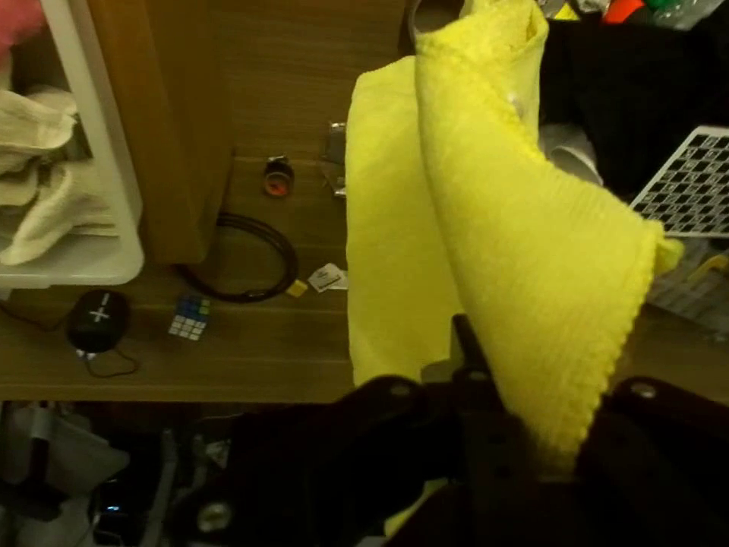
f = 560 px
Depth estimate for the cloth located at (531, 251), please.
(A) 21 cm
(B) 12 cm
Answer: (B) 12 cm
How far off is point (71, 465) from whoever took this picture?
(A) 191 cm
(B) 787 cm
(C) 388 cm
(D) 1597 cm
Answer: (A) 191 cm
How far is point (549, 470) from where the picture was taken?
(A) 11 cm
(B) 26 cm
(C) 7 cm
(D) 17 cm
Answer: (A) 11 cm
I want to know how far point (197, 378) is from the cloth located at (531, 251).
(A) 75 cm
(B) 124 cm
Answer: (B) 124 cm
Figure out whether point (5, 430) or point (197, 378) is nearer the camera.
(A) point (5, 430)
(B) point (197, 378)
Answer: (B) point (197, 378)
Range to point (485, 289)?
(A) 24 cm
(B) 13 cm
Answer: (B) 13 cm
